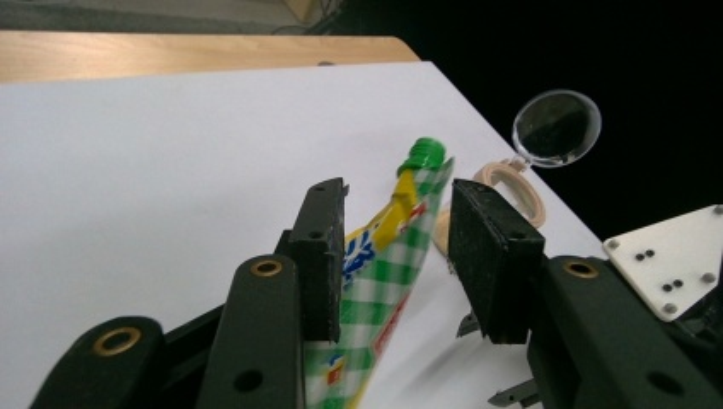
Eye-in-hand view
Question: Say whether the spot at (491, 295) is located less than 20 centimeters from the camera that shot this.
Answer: yes

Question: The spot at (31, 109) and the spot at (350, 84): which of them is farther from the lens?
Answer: the spot at (350, 84)

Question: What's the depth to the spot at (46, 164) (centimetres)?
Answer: 26.2 centimeters

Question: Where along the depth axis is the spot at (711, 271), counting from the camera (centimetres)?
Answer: 21.6 centimeters

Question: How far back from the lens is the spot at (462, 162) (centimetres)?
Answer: 52.9 centimeters

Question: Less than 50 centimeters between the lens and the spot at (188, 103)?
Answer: yes

